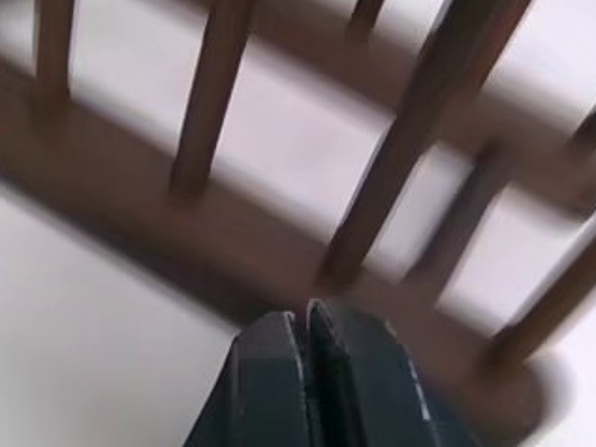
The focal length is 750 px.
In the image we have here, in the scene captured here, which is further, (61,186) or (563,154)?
(563,154)

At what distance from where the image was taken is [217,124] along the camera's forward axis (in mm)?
154

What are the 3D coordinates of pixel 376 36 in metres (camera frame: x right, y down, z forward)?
(0.025, -0.061, 0.251)

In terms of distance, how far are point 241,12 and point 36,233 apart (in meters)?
0.066

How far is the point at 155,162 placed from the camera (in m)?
0.169

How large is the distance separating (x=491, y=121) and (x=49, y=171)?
0.459 ft

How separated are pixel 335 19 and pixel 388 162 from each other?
0.436ft

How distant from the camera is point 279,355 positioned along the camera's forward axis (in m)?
0.077

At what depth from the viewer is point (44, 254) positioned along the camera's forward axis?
0.514ft

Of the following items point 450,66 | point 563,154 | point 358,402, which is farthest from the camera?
point 563,154

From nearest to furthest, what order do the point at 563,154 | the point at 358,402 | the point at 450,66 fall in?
1. the point at 358,402
2. the point at 450,66
3. the point at 563,154

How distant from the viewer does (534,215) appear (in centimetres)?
23.3

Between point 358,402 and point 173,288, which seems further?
point 173,288

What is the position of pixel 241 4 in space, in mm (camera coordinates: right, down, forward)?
(-11, -40, 138)

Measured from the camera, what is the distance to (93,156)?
16.6 centimetres

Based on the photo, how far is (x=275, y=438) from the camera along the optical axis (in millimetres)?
66

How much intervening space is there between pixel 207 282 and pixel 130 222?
2.1 centimetres

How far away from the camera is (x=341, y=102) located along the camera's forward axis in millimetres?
240

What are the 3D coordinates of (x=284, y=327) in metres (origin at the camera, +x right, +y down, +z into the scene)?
(-0.002, 0.012, 0.083)

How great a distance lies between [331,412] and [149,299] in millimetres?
90

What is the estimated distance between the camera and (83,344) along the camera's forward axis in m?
0.144
